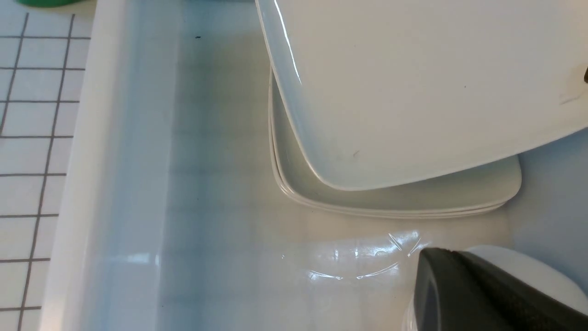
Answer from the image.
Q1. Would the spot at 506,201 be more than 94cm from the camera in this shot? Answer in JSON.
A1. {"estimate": false}

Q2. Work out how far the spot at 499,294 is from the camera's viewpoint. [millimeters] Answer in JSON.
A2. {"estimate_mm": 90}

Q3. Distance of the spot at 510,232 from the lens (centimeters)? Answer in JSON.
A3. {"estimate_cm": 40.4}

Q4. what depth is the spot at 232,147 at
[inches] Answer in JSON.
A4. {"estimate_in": 16.1}

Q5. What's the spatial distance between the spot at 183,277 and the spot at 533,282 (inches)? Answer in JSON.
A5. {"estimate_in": 11.1}

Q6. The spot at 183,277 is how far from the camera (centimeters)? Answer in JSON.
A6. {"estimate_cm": 35.4}

